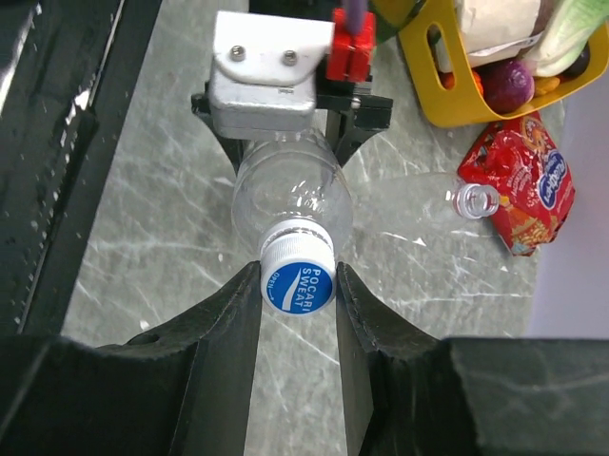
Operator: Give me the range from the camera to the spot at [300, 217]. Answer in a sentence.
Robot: The camera is 0.167 m from the spot at [300, 217].
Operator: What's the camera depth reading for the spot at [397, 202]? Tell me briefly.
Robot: 0.388 m from the camera.
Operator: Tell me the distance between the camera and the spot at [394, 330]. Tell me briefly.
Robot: About 0.081 m from the camera.
